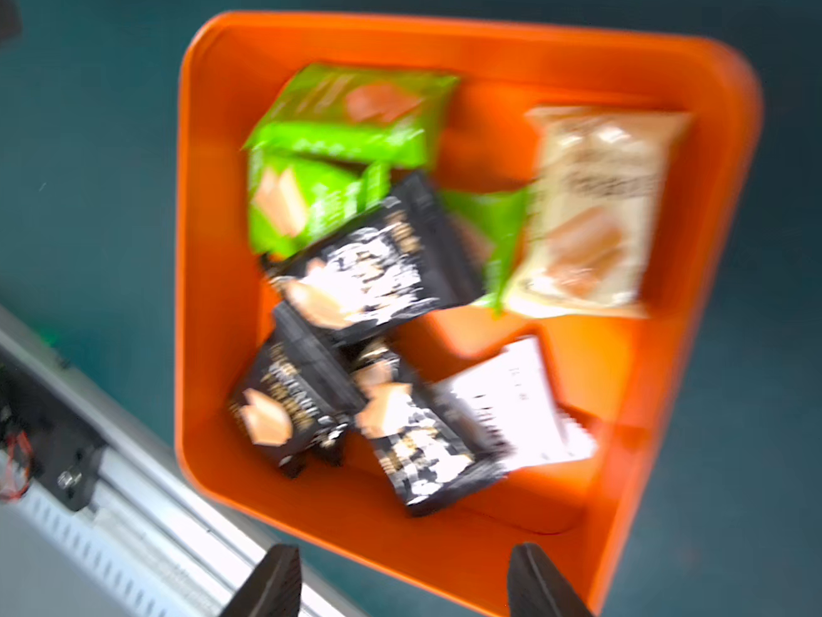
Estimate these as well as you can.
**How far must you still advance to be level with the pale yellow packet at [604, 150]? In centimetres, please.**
10.1cm

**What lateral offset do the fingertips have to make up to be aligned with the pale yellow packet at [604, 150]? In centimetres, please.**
right by 7.8cm

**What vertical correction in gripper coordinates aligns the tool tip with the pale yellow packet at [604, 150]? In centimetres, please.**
up by 7.7cm

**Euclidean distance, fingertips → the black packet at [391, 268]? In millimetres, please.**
108mm

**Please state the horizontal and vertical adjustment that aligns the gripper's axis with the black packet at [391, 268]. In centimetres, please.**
right by 0.2cm, then up by 3.6cm

